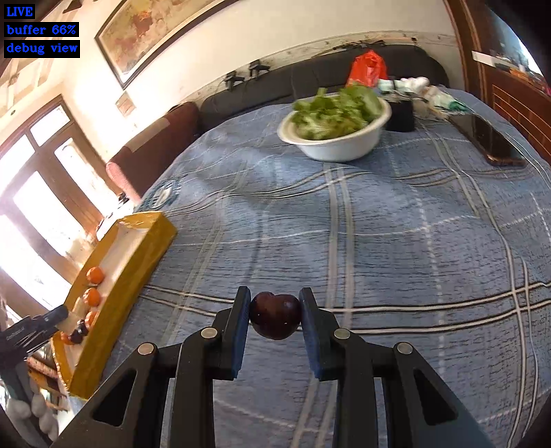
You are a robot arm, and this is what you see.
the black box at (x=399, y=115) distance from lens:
0.233 meters.
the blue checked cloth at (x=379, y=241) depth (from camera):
0.160 meters.
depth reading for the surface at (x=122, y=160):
1.056 meters.
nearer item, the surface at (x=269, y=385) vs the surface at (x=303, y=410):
The surface at (x=303, y=410).
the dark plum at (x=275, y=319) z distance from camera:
0.105 meters.
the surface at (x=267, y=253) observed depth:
0.203 meters.
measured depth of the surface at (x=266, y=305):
0.109 meters.
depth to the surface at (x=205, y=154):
0.497 meters.
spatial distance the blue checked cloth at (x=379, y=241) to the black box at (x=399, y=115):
0.222 meters.
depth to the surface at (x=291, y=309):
0.107 meters.
